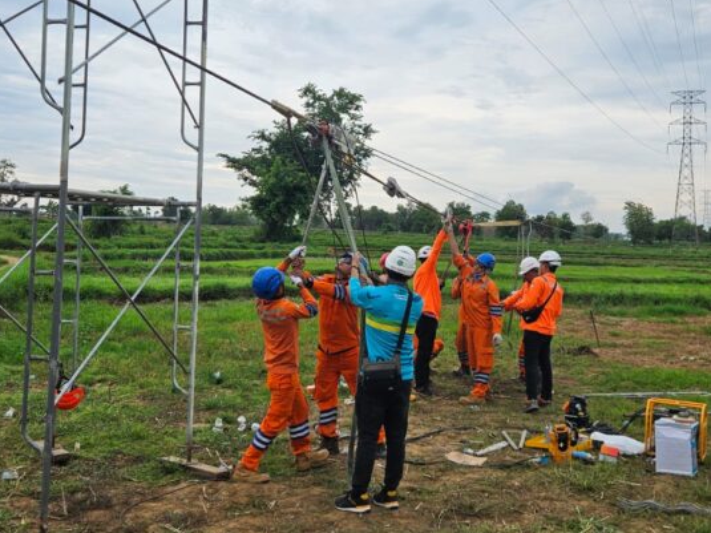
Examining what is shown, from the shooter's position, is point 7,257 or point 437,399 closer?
point 437,399

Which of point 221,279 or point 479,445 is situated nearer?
point 479,445

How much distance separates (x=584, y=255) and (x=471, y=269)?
46.5 meters

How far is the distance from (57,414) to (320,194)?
475 centimetres

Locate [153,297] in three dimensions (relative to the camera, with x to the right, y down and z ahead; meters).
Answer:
(-6.18, 0.94, 20.63)

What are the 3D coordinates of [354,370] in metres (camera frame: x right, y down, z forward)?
(-0.01, 1.12, 7.12)

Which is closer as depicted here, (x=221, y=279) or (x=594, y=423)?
(x=594, y=423)

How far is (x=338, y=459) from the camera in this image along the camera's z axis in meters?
7.12

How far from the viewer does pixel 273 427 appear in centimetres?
634

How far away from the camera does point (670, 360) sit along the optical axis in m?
13.3

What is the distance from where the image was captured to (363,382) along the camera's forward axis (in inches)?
222

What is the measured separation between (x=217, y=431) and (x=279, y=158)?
140 ft

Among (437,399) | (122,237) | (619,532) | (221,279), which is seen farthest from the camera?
(122,237)

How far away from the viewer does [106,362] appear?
11.2 metres

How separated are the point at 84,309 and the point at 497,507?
13.6m

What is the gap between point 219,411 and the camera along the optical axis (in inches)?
343

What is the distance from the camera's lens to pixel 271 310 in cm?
656

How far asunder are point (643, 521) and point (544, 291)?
3897 mm

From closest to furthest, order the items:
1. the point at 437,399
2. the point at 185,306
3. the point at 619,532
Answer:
the point at 619,532
the point at 437,399
the point at 185,306

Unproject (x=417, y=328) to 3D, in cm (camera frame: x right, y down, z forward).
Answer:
(94, 94, 987)

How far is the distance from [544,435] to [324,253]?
32.3 meters

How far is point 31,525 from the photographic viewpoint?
17.4 feet

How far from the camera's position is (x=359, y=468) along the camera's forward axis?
560cm
